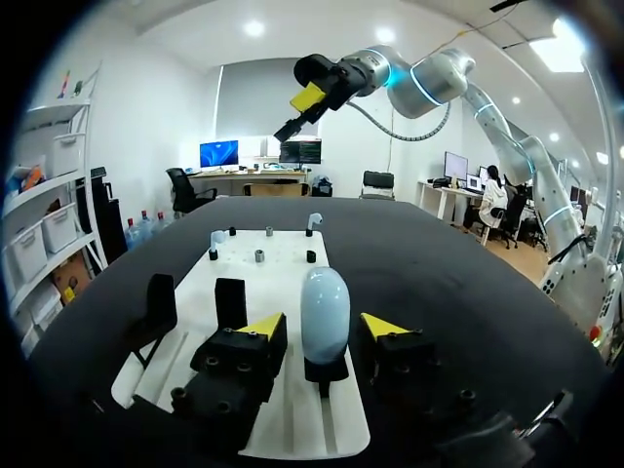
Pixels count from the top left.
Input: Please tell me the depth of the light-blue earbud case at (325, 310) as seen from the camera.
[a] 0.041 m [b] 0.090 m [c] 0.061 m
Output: [b] 0.090 m
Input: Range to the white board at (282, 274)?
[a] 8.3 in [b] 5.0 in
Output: [a] 8.3 in
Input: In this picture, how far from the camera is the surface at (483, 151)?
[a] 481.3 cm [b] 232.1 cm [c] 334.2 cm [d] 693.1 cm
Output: [b] 232.1 cm
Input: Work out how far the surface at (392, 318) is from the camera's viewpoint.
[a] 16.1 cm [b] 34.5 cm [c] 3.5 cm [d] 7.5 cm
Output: [a] 16.1 cm
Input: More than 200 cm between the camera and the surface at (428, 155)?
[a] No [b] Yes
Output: [b] Yes
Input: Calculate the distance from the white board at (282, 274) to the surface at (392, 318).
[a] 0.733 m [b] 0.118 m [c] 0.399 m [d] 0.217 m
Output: [b] 0.118 m
